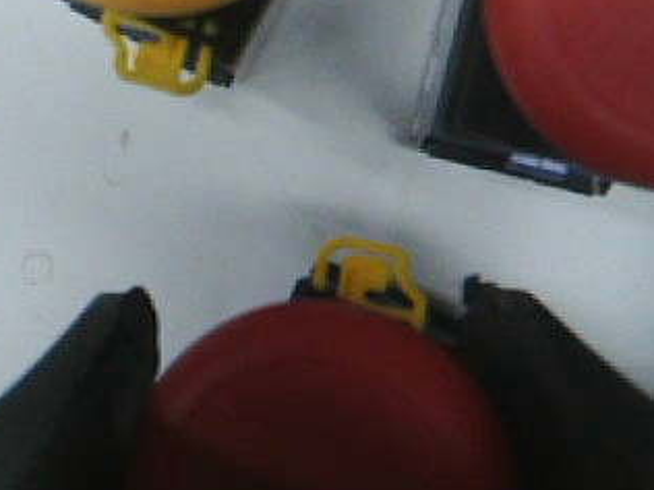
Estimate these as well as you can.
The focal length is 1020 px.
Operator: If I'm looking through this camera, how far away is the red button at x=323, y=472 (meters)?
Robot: Maybe 0.095 meters.
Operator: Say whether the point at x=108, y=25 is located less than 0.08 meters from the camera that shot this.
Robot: no
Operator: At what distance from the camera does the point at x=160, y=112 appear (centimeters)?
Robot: Looks like 17.0 centimeters.
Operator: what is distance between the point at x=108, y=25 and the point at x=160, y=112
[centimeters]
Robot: About 3.8 centimeters, straight-line.
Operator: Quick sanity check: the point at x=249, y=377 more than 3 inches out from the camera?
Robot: yes
